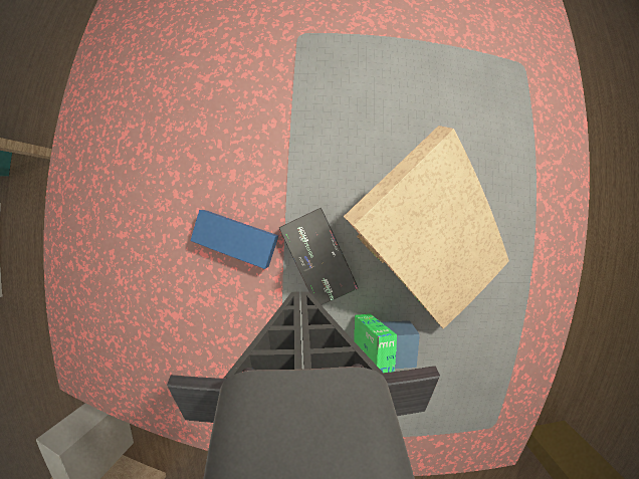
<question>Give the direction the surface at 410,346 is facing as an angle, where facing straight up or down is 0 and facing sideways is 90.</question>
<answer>0°</answer>
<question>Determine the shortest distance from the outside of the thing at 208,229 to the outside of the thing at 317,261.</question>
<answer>0.3 inches</answer>
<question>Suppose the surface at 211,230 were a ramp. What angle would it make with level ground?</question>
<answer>0°</answer>
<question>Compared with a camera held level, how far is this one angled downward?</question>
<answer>86°</answer>
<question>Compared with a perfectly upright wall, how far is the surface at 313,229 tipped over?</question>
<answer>90°</answer>
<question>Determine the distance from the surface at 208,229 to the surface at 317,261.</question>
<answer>5.9 inches</answer>
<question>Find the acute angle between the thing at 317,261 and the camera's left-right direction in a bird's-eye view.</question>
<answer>65°</answer>
